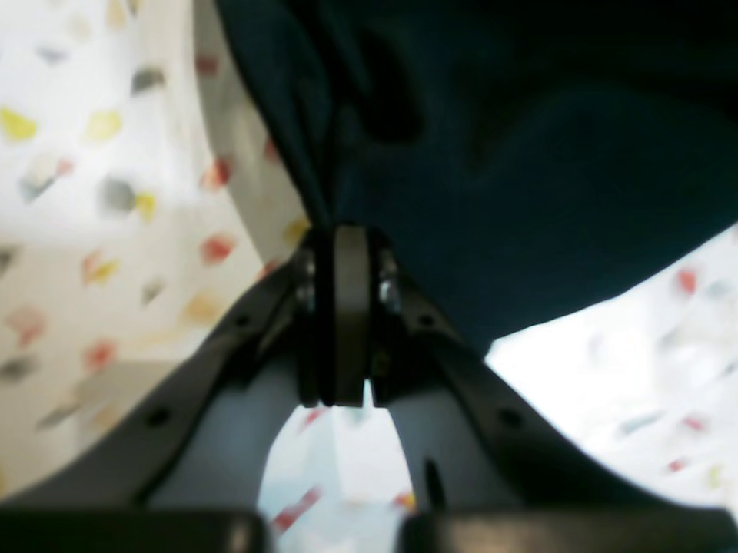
1. Is point <704, 517> set back farther from the camera than point <506, 307>?
no
2. Camera distance of point <109, 365>, in centimetres? A rough figure will do.
about 14 centimetres
3. How far does point <541, 287> lie from the point of view of this shot, in centimetres? A rough figure will do.
about 15 centimetres
4. Compute the depth of point <657, 405> in camera coordinates. Answer in centimetres. A rough figure will do.
about 18 centimetres
